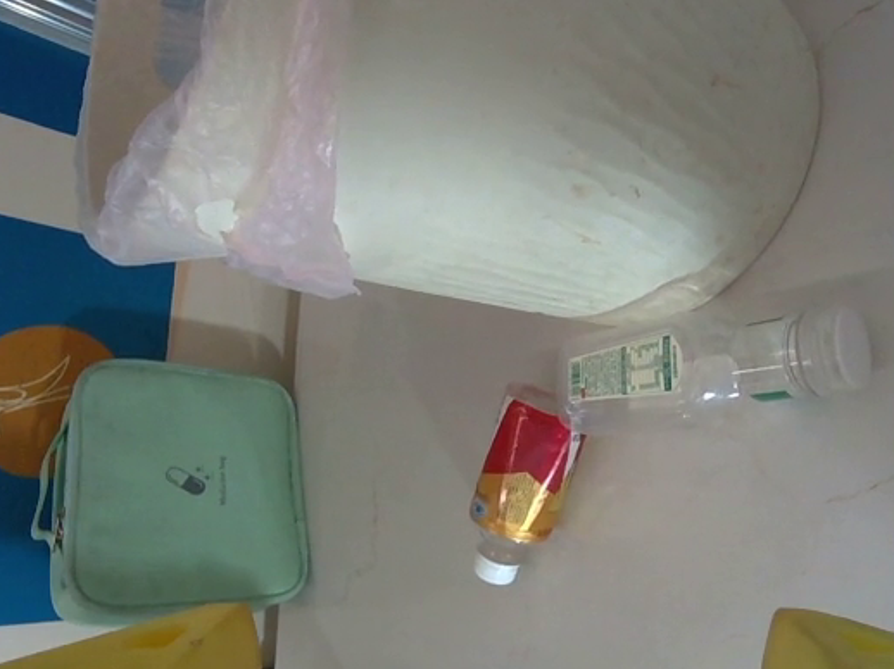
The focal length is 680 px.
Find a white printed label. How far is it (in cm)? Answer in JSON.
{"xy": [646, 366], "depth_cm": 35.5}
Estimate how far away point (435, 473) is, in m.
0.58
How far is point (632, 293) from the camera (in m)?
0.35
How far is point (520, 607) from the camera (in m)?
0.48
